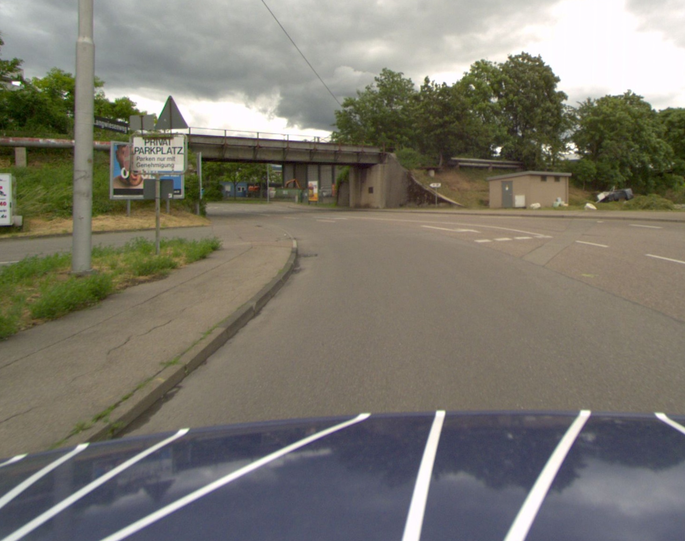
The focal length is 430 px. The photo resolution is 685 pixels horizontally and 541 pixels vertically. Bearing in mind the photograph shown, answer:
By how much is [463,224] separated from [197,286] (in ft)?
44.7

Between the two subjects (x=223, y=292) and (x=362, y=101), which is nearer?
(x=223, y=292)

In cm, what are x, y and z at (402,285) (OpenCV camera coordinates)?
(118, 28, 812)

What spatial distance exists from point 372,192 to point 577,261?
35443 millimetres

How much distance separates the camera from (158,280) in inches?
349

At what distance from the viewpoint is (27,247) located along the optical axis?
16.7 m

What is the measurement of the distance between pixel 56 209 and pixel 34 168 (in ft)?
18.2

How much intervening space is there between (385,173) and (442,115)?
26.3ft

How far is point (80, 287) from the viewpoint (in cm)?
780

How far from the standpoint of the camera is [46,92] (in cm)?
3600

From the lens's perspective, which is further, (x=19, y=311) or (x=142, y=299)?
(x=142, y=299)

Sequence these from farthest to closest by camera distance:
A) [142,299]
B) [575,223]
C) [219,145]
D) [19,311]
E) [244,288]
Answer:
[219,145], [575,223], [244,288], [142,299], [19,311]

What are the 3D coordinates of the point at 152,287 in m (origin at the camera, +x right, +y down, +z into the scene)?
(-3.10, 0.22, 8.47)

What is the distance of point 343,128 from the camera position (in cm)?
4881

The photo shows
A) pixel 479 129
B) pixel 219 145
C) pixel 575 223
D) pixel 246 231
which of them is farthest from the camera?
pixel 479 129

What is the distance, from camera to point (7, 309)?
6.78 m

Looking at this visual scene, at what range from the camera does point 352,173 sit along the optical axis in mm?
46039

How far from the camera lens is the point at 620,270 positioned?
732cm

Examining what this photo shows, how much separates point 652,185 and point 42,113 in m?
67.6

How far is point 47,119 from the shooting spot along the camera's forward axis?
35359mm

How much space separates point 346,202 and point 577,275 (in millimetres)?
42529

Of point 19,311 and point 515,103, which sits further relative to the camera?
point 515,103

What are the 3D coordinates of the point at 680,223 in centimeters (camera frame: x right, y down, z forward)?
(1289, -159, 1396)
